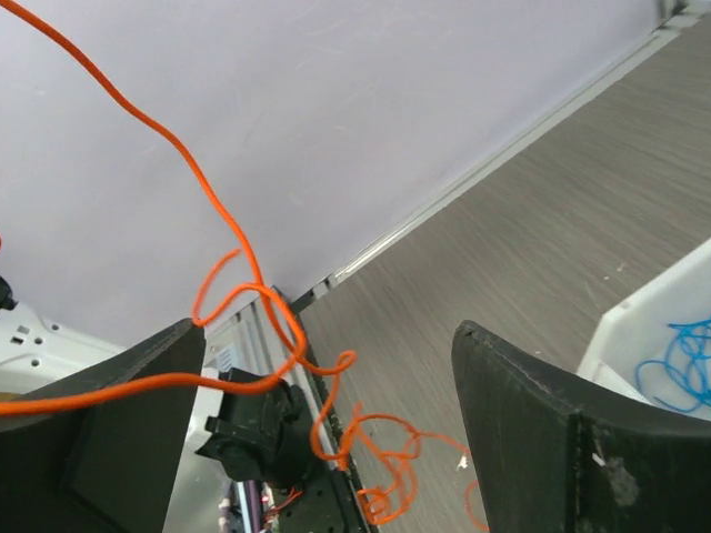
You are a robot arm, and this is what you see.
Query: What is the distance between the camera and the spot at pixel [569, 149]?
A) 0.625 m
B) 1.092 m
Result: A
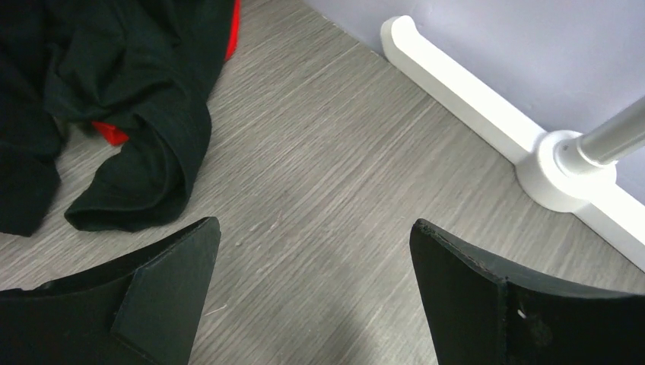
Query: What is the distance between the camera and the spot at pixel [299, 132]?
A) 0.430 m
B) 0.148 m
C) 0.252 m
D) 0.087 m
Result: C
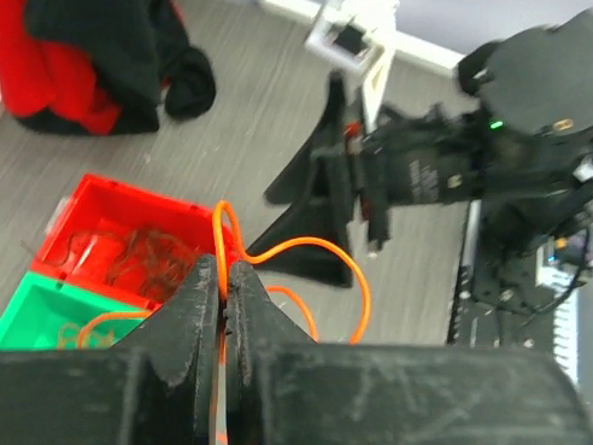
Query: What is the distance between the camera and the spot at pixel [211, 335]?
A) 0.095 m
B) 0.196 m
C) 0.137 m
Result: A
